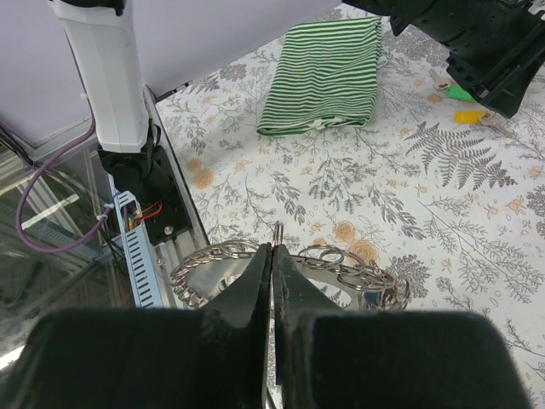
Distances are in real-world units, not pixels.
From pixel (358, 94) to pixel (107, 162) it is 400 millimeters.
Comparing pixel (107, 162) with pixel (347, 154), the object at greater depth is pixel (347, 154).
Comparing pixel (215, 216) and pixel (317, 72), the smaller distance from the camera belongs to pixel (215, 216).
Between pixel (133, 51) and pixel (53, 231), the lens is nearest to pixel (133, 51).
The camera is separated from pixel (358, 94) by 551 millimeters.
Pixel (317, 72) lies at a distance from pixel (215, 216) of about 321 millimeters.
